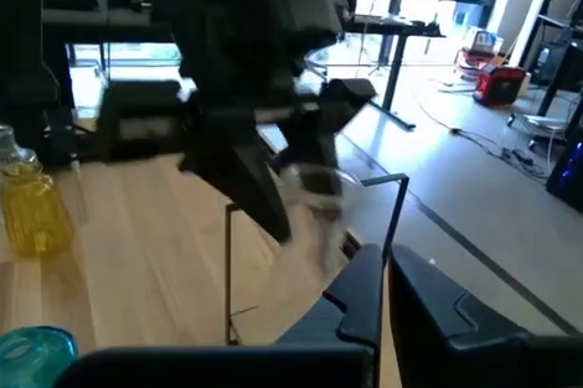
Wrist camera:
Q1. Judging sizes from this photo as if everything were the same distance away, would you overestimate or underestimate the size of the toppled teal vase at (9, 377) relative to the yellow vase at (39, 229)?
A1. overestimate

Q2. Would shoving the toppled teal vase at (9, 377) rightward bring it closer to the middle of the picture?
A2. yes

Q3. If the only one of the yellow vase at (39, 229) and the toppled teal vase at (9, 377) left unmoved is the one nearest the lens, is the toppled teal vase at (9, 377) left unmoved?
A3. yes

